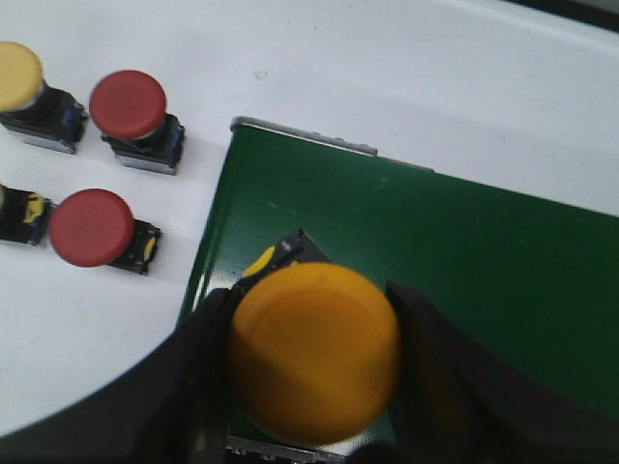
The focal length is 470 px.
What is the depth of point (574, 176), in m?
0.344
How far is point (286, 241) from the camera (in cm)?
15.8
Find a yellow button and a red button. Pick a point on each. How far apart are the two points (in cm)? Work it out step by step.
Yellow button: at (20, 65), depth ≈ 24.1 cm
Red button: at (128, 101), depth ≈ 24.2 cm
Offset across the image ≈ 5.7 cm
Depth offset = 24.2 − 24.1 = 0.1 cm
Straight-line distance = √(offset across the image² + depth offset²) = √(5.7² + 0.1²) = 5.7 cm
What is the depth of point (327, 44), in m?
0.348
